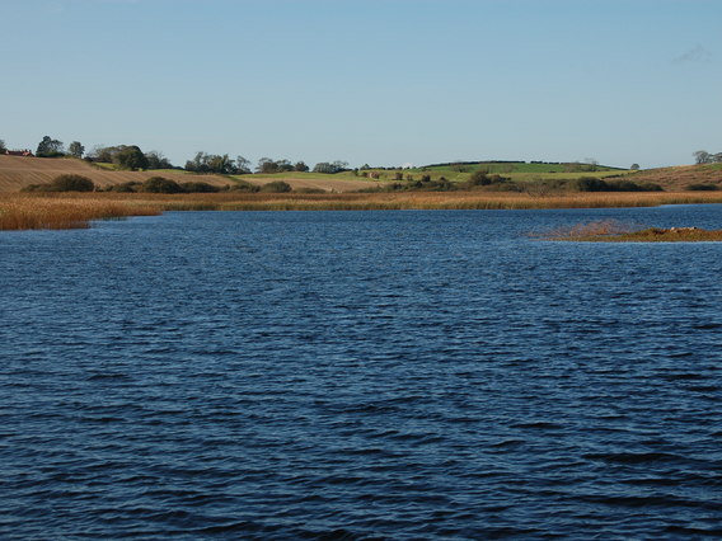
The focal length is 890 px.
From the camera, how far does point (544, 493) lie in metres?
14.4

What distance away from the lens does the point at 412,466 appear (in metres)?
15.7

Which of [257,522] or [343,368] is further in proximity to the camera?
[343,368]

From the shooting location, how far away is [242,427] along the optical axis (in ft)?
59.7

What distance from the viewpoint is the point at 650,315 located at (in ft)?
107

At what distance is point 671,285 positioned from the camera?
42.1m

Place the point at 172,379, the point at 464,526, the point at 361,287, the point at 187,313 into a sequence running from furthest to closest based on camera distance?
the point at 361,287 → the point at 187,313 → the point at 172,379 → the point at 464,526

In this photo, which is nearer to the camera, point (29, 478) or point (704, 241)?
point (29, 478)

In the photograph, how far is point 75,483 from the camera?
592 inches

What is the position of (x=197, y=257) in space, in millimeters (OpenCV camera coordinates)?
(-11261, -919, 61753)

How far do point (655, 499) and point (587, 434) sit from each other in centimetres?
335

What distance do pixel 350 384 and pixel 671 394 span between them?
7.53m

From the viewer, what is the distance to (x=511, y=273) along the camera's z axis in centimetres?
4895

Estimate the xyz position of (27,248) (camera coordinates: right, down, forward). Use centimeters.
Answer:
(-2524, -168, 6783)

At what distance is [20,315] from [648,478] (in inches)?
981

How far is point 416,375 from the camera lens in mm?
22883

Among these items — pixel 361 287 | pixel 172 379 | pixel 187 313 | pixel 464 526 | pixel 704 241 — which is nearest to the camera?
pixel 464 526

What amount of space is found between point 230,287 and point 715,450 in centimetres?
2975

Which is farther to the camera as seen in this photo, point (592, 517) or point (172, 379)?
point (172, 379)

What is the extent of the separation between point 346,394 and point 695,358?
10247 millimetres

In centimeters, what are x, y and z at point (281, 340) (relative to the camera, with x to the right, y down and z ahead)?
(-248, 220, 2795)

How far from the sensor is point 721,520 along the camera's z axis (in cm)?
1339

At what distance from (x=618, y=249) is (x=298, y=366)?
1787 inches
